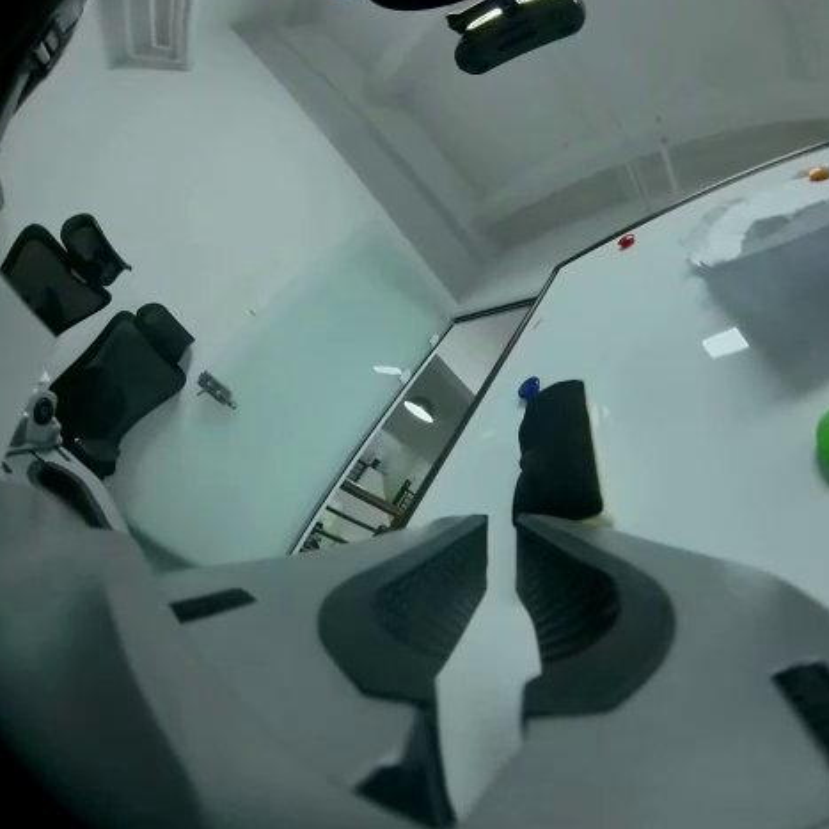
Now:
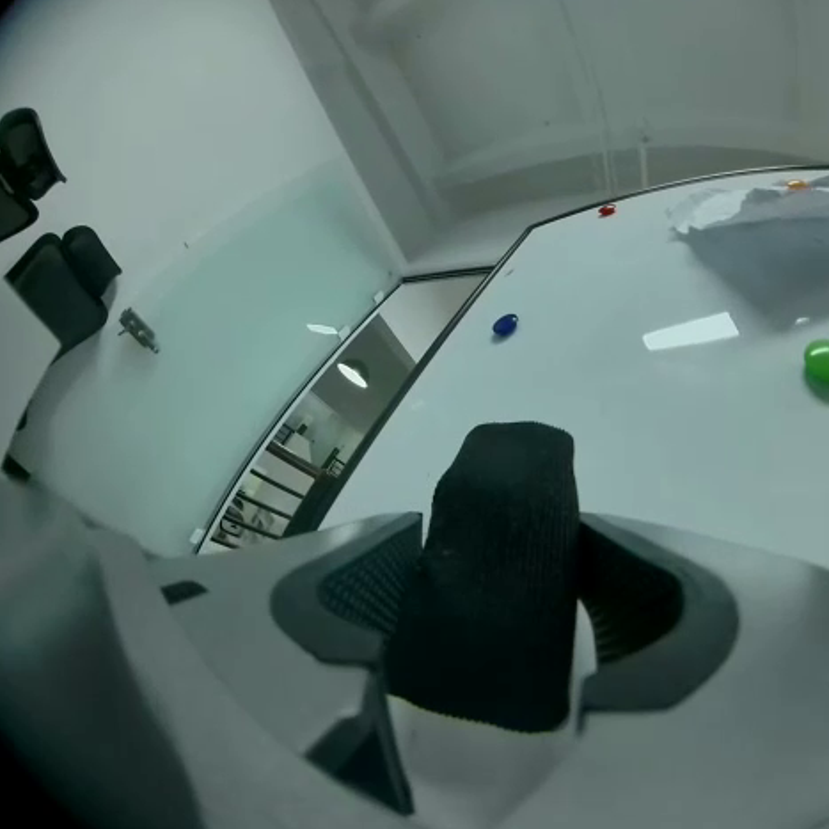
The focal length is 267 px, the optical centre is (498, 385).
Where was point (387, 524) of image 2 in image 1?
on the gripper
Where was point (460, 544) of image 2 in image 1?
on the gripper
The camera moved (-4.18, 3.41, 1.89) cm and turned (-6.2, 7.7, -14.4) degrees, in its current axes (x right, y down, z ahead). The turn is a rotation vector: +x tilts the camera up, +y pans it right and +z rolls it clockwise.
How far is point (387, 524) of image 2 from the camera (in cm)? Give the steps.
In image 1: it moves with the camera, so can't triangulate
Depth: about 9.2 cm
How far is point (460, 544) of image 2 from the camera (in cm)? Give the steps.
In image 1: it moves with the camera, so can't triangulate
Depth: about 9.6 cm
